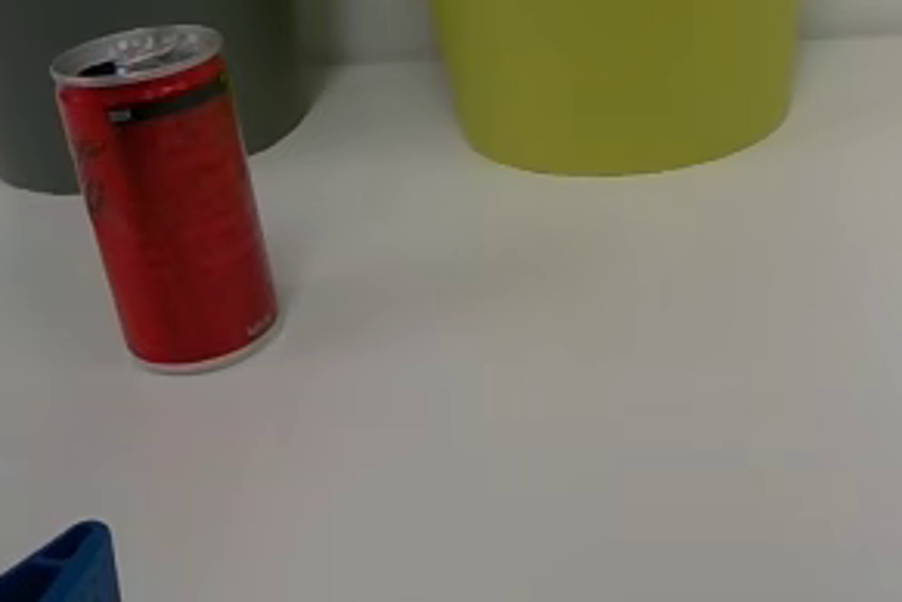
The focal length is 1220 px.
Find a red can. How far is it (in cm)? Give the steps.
Position in the image: (156, 144)
Opposite edges: (130, 33), (204, 364)
Apparent span = sqrt((204 - 130)^2 + (364 - 33)^2) = 339 px
True span ≈ 11.0 cm
Distance = focal length * true span / apparent span = 1220 * 11.0 / 339 = 39.6 cm
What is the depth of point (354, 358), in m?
0.403
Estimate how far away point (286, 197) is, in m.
0.531
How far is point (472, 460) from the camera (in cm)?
34.7
